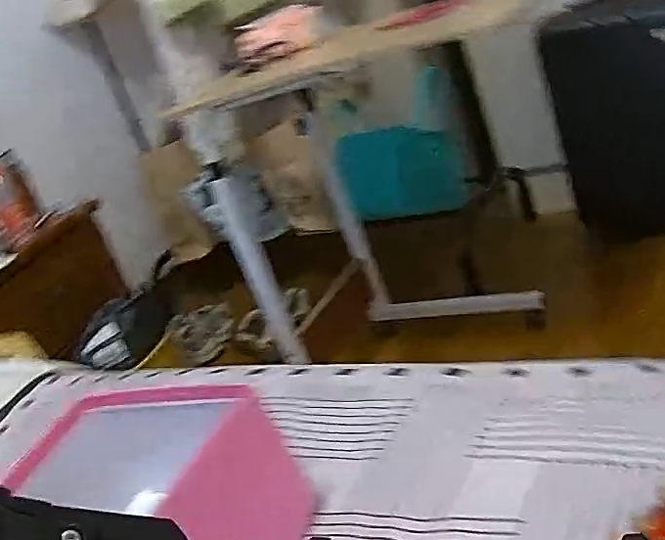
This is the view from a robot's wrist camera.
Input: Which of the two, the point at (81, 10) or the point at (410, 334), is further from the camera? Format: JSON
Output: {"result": "point at (81, 10)"}
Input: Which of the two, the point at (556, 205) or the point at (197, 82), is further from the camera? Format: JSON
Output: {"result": "point at (556, 205)"}
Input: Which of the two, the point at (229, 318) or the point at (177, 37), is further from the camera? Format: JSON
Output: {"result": "point at (229, 318)"}
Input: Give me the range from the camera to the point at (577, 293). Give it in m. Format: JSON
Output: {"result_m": 1.47}
